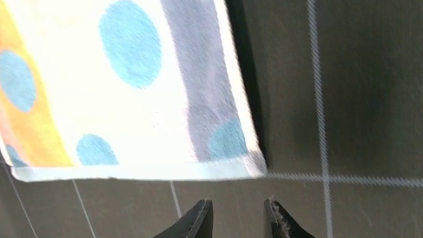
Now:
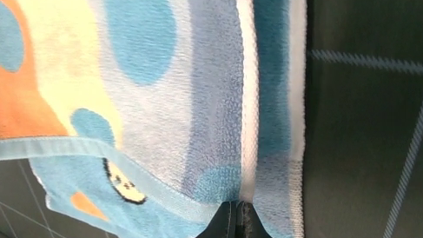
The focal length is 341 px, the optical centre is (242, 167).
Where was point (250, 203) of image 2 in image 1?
moved
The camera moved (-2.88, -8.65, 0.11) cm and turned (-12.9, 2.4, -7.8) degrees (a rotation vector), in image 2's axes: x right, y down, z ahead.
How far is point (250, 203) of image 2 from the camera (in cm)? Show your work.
Same point in image 1: it moved, so can't triangulate
Depth by eye ≈ 13.8 cm
